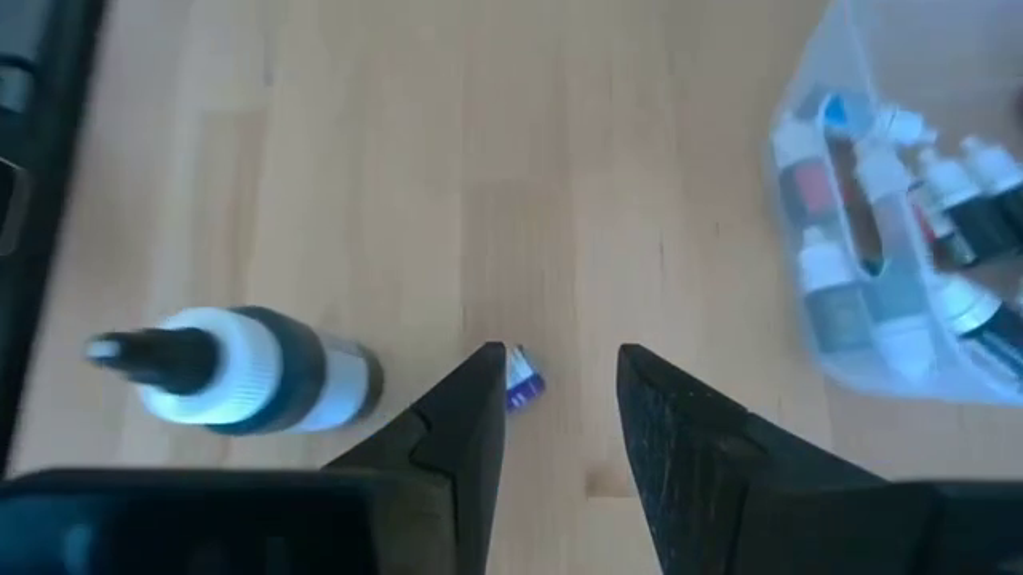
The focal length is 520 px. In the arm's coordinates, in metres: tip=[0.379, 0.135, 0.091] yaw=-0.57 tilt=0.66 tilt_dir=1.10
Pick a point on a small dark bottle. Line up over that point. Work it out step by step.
Small dark bottle: pixel (967, 206)
Spot straight below the gripper: (558, 409)
Offset right in the picture ≈ 0.155 m
Offset up in the picture ≈ 0.072 m
Picture right, in the arm's axes = (cos(yaw), sin(yaw)) = (cos(-0.57), sin(-0.57)) = (0.842, -0.540)
Picture up, in the arm's axes = (-sin(yaw), cos(yaw)) = (0.540, 0.842)
Move = offset right × picture right + offset up × picture up = 0.155 × (0.842, -0.540) + 0.072 × (0.540, 0.842) = (0.169, -0.023) m
Goal = tip + move = (0.379, 0.135) + (0.169, -0.023) = (0.548, 0.112) m
Length of the move = √(0.169² + (-0.023)²) = 0.171 m
Lined up already (within 0.02 m)? 0.171 ≥ 0.02, so no
